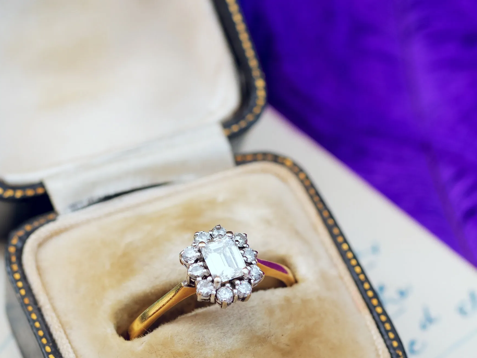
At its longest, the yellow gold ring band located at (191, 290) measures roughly 2.1 centimeters.
